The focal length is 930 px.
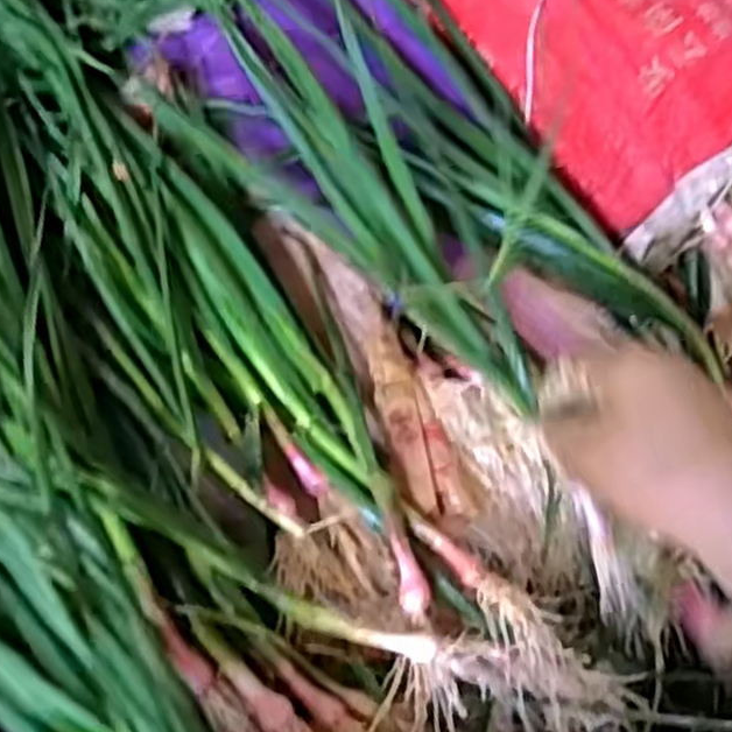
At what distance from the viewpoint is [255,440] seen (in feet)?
1.60

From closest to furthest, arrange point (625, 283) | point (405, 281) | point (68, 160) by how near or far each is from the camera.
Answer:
point (405, 281) → point (625, 283) → point (68, 160)

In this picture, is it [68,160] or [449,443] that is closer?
[449,443]

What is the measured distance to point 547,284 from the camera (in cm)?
54.3

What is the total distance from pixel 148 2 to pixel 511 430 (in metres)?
0.40

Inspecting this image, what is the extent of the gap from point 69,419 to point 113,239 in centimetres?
12.3

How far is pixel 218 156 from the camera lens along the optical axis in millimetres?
581

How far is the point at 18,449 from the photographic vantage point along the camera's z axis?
18.04 inches

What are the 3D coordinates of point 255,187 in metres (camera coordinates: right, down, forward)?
(-0.065, -0.107, 0.572)

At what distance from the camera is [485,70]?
594 mm

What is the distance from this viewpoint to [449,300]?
477mm

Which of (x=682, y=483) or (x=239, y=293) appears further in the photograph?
(x=239, y=293)

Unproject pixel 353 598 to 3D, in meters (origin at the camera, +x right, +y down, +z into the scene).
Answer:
(-0.005, 0.114, 0.458)

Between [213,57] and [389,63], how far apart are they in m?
0.12

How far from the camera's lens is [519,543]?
501 mm

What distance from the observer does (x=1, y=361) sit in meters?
0.49

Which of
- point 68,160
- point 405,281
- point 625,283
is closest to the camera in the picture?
point 405,281

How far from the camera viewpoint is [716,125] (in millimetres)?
507

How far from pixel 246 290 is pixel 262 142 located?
11.1 centimetres

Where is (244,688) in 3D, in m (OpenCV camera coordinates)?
(-0.055, 0.147, 0.427)

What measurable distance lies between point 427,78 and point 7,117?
270 mm

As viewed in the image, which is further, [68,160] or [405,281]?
[68,160]

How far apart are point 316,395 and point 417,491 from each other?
7.3 centimetres
